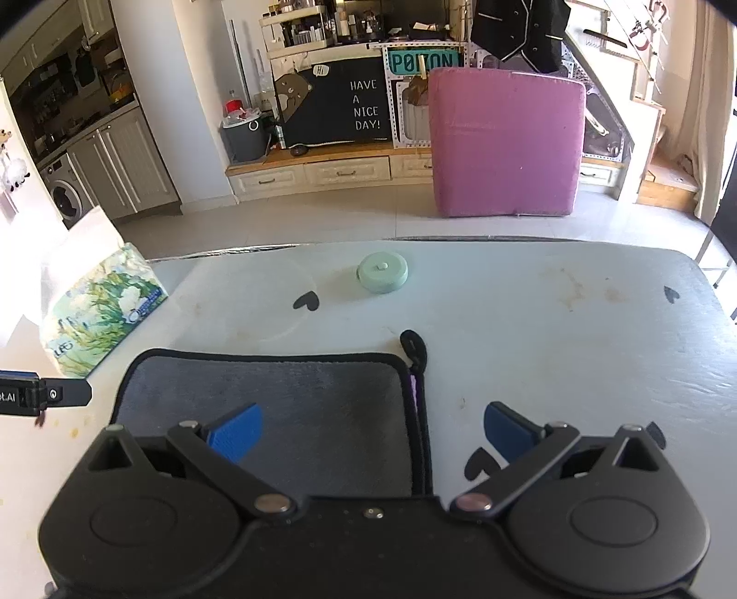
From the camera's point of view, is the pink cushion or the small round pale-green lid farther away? The pink cushion is further away.
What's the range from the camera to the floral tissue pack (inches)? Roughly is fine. Its depth is about 12 inches.
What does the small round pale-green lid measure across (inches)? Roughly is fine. About 2 inches, judging by the image.
